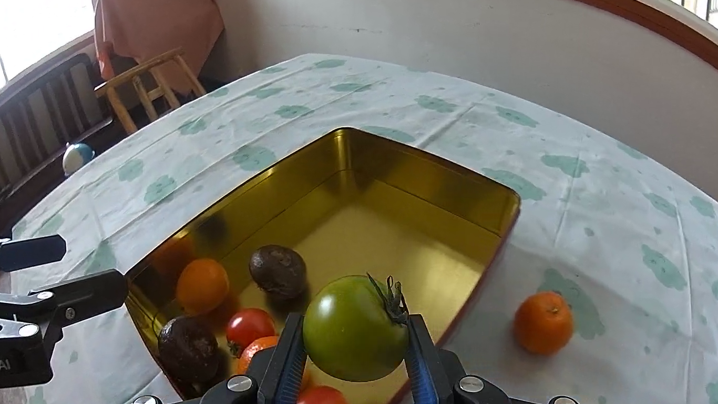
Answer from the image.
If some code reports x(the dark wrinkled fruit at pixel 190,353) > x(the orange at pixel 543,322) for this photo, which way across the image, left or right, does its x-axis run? left
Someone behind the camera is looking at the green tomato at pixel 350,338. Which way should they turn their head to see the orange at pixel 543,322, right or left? right
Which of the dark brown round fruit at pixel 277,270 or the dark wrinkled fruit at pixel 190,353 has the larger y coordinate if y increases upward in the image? the dark brown round fruit
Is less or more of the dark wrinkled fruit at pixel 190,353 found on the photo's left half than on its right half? more
